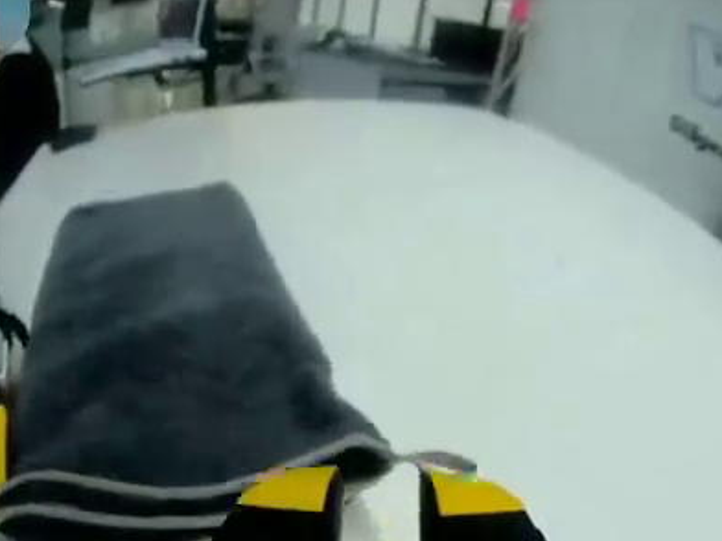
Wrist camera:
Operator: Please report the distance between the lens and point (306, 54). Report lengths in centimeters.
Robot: The depth is 264.3 cm.
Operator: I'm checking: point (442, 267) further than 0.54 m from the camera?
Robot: no
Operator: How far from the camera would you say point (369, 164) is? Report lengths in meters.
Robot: Roughly 0.536 m from the viewpoint.
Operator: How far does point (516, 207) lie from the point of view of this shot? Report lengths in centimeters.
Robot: Its depth is about 48.7 cm.
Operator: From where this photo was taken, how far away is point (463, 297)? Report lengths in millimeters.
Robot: Somewhere near 314 mm.
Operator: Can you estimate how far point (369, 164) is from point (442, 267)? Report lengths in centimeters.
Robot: I'd say 24.8 cm.
